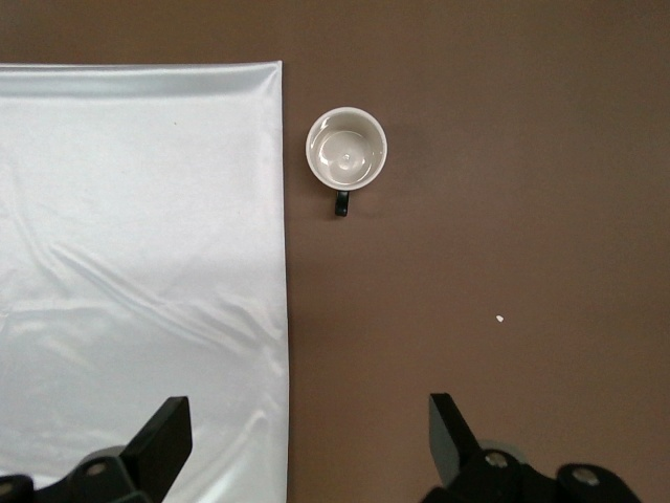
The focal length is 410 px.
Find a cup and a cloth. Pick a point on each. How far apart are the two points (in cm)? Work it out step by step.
Cup: at (345, 149), depth: about 55.2 cm
Cloth: at (142, 277), depth: about 58.3 cm
Difference in the image plane: about 34.2 cm
Depth difference = 58.3 - 55.2 = 3.1 cm
Total distance = sqrt(difference in the image plane^2 + depth difference^2) = sqrt(34.2^2 + 3.1^2) = 34.3 cm
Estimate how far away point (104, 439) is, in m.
0.608
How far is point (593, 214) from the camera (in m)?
0.555
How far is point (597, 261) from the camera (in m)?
0.561
